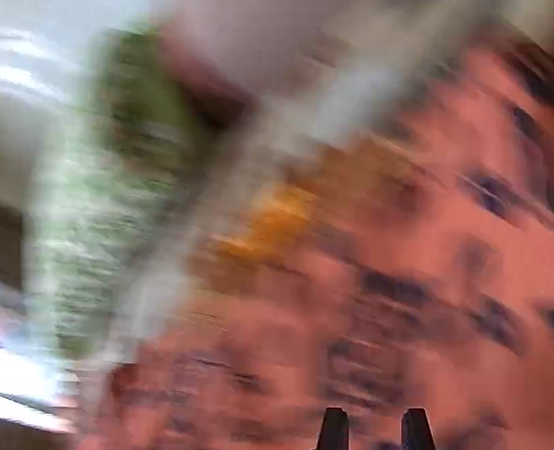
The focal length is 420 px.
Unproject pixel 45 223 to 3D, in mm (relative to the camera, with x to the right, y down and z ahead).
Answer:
(-382, -21, 616)

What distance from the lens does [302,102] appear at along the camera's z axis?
38.7cm

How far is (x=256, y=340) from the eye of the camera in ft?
0.765

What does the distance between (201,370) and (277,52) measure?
0.359 metres

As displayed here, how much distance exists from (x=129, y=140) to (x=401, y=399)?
0.472 m

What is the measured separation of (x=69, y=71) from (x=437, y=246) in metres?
0.990

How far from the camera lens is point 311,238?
0.237 m

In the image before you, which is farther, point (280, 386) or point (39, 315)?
point (39, 315)

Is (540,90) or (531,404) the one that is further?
(540,90)

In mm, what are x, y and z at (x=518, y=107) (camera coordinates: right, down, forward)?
(101, -57, 157)

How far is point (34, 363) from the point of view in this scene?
3.362 ft

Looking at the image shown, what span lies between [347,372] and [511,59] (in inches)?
6.78

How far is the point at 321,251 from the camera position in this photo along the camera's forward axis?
22.2cm

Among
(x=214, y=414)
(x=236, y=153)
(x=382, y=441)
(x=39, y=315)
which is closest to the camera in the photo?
(x=382, y=441)

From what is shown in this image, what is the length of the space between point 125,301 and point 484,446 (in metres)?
0.568

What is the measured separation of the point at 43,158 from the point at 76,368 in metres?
0.638

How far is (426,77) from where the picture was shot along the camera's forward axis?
242 millimetres

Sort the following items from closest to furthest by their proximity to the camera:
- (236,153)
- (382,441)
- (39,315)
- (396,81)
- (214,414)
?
(382,441), (214,414), (396,81), (236,153), (39,315)

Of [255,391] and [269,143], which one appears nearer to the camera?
[255,391]

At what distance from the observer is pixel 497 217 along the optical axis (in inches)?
5.45

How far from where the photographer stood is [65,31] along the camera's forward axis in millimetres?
779

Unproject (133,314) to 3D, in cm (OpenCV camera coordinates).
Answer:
(-19.6, 11.1, 53.5)

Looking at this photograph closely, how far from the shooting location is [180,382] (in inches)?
11.46
